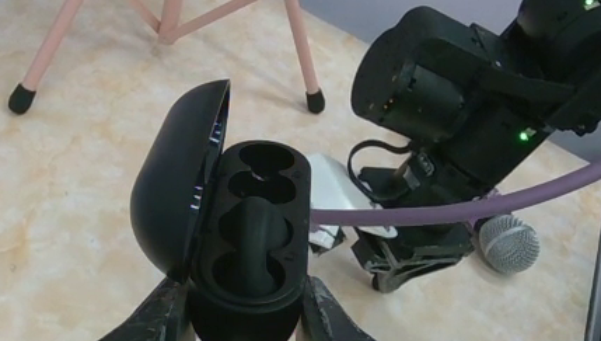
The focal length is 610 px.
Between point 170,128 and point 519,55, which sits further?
point 519,55

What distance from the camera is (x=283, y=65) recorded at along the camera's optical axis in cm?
74.2

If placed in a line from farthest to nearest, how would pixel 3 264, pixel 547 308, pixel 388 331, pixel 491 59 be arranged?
pixel 547 308
pixel 388 331
pixel 3 264
pixel 491 59

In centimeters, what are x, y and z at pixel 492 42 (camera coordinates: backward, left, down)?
(-37.4, -11.2, -7.4)

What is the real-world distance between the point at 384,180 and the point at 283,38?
39.6 cm

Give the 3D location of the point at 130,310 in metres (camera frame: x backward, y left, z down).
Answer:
(-0.447, 0.130, 0.107)

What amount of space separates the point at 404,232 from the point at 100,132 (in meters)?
0.311

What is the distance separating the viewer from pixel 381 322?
518 millimetres

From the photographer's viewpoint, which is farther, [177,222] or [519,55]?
[519,55]

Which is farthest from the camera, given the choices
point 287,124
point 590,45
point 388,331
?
point 287,124

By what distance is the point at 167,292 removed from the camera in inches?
4.75

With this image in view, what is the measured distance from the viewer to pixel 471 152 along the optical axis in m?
0.391

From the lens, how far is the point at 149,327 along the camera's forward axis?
101 mm

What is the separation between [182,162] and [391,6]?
788 mm

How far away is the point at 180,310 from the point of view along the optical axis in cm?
11.2

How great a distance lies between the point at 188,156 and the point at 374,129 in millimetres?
598

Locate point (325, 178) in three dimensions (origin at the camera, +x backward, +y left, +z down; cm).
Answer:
(-39.9, -1.5, 0.6)

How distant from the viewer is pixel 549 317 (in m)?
0.584

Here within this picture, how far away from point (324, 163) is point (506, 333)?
26.9 centimetres

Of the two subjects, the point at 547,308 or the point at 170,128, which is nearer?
the point at 170,128

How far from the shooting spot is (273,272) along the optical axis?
12.3cm

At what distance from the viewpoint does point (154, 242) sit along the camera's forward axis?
113 millimetres

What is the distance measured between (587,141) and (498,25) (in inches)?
7.87
